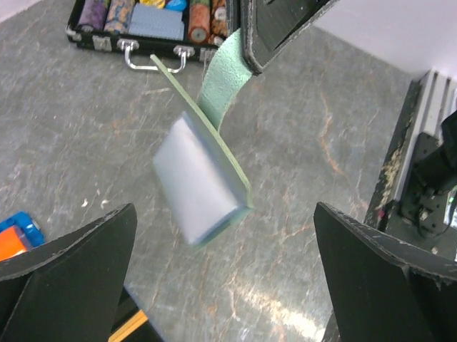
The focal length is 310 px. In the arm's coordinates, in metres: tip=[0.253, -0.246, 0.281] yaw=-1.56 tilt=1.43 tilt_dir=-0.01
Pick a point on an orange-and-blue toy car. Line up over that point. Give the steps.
Orange-and-blue toy car: pixel (15, 236)
Going straight down, the gripper lands at: (199, 301)
Offset right in the picture: about -0.190 m
Offset up in the picture: about 0.044 m
Picture right, in the arm's axes = (cos(yaw), sin(yaw)) = (cos(-1.56), sin(-1.56)) = (0.011, -1.000)
Picture up, in the arm's axes = (-sin(yaw), cos(yaw)) = (1.000, 0.011)
Move = offset right * picture right + offset up * picture up = -0.190 * (0.011, -1.000) + 0.044 * (1.000, 0.011) = (0.042, 0.190) m
Target = tip + move = (0.253, -0.246) + (0.042, 0.190) = (0.295, -0.056) m
Distance to move = sqrt(0.042^2 + 0.190^2) = 0.195 m
Lined up to begin with (within 0.02 m)? 0.195 >= 0.02, so no
